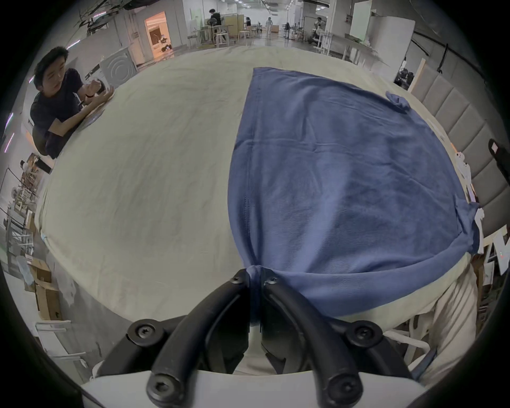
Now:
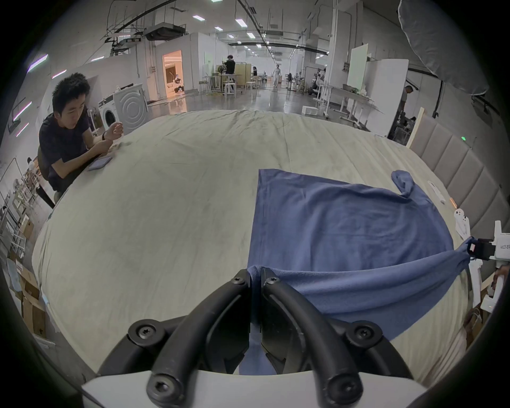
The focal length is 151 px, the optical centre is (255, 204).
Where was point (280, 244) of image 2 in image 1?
[277, 100]
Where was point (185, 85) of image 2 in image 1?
[172, 43]
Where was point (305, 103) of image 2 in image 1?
[305, 50]
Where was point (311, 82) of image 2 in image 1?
[311, 31]
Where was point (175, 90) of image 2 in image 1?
[162, 49]
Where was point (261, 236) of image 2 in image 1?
[259, 96]
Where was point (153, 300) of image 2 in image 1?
[149, 153]
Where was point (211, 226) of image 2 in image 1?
[212, 96]
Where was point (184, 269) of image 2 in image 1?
[185, 122]
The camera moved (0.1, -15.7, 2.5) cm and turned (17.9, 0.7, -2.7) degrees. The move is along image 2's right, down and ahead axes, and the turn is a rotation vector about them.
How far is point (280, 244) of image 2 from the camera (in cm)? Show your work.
Same point in image 1: (277, 100)
Lens distortion: too large to triangulate
Estimated depth ~ 22.5 cm
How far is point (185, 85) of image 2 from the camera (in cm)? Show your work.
Same point in image 1: (172, 43)
Lens distortion: too large to triangulate
Estimated depth ~ 471.3 cm
